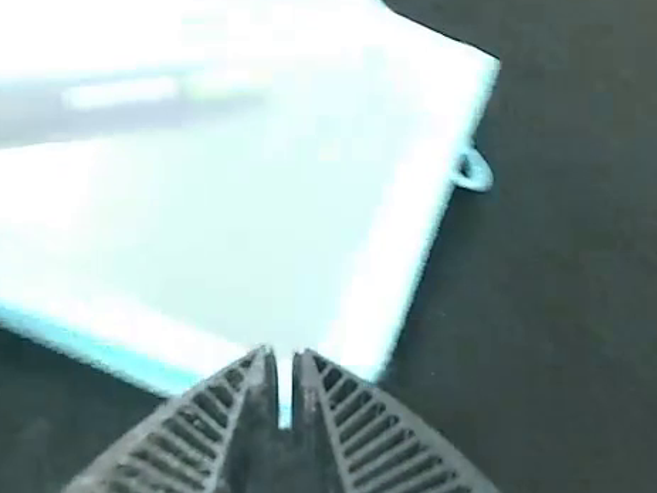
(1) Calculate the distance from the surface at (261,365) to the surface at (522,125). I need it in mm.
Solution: 165 mm.
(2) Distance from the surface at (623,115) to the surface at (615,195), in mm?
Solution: 39 mm.
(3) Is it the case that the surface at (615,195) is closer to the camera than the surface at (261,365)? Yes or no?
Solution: No.
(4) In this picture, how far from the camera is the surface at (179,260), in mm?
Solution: 186 mm.
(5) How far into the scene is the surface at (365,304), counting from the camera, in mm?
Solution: 191 mm.
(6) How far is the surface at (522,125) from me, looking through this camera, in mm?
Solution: 246 mm.
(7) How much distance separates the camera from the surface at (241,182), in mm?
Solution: 200 mm.
